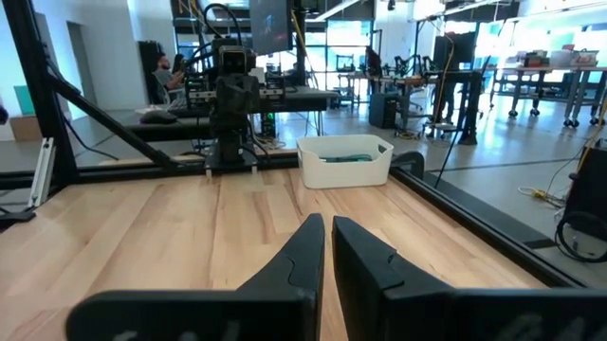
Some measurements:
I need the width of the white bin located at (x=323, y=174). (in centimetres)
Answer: About 19.1 centimeters across.
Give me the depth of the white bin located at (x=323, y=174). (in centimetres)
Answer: Roughly 62.7 centimeters.
